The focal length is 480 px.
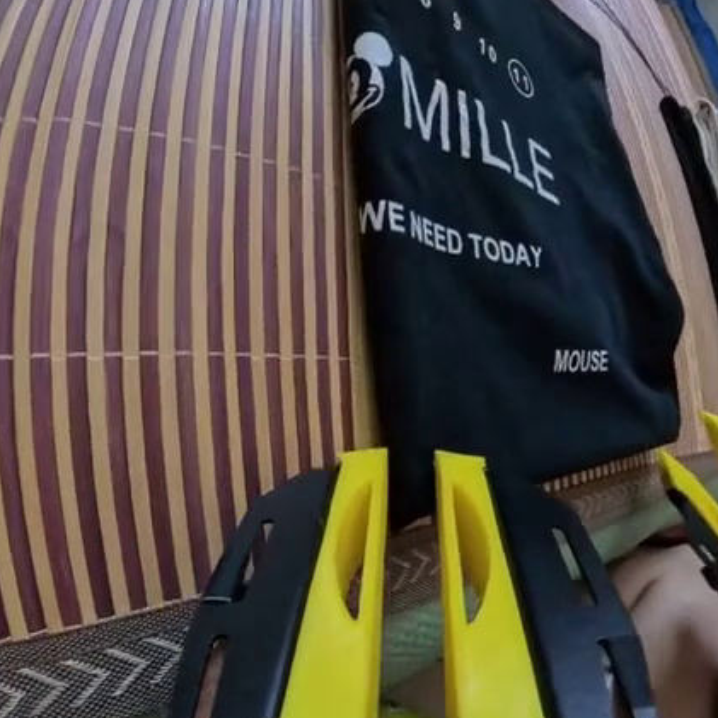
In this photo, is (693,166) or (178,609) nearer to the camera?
(178,609)

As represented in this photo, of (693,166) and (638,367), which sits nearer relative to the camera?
(638,367)

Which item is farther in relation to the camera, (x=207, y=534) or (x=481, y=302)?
(x=481, y=302)

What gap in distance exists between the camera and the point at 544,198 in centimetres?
33.3

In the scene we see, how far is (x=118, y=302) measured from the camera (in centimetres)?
15.9

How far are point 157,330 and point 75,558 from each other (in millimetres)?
82

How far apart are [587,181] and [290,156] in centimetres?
29.2

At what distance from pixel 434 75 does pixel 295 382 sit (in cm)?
21.2

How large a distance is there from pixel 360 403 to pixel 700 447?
1.843 ft

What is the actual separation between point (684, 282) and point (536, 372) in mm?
500

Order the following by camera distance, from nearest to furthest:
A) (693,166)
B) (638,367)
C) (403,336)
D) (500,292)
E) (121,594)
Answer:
1. (121,594)
2. (403,336)
3. (500,292)
4. (638,367)
5. (693,166)

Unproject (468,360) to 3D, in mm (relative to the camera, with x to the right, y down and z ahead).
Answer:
(57, 0, 249)

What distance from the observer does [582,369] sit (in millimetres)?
315

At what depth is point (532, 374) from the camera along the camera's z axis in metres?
0.28

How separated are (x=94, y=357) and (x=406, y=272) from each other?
5.55 inches

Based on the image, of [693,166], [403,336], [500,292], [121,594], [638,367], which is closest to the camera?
[121,594]

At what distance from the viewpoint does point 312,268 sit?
0.21 meters

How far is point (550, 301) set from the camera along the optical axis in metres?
0.30

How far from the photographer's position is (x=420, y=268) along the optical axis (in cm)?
23.6

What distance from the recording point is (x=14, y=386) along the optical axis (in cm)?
13.2

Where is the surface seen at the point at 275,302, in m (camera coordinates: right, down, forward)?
(-0.034, -0.023, 0.195)

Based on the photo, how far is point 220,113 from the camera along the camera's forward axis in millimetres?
199

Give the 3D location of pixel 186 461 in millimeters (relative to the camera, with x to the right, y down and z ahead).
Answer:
(-61, 34, 160)
